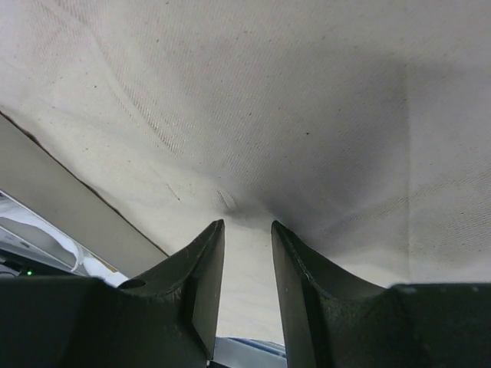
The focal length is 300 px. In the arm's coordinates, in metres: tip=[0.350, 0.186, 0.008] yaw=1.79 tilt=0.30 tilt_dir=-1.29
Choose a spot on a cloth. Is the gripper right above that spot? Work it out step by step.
Cloth: pixel (331, 118)
Going straight down, the gripper lands at: (248, 225)
Gap right in the picture ≈ 0.026 m
Gap up in the picture ≈ 0.074 m
Picture right, in the arm's axes = (cos(yaw), sin(yaw)) = (cos(1.79), sin(1.79)) = (-0.217, 0.976)
Picture up, in the arm's axes = (-sin(yaw), cos(yaw)) = (-0.976, -0.217)
Move = gap right × picture right + gap up × picture up = 0.026 × (-0.217, 0.976) + 0.074 × (-0.976, -0.217) = (-0.078, 0.009) m
New position = tip + move = (0.350, 0.186) + (-0.078, 0.009) = (0.272, 0.195) m
Distance to move = √((-0.078)² + 0.009²) = 0.079 m
Lined up (within 0.02 m)? 0.079 ≥ 0.02, so no
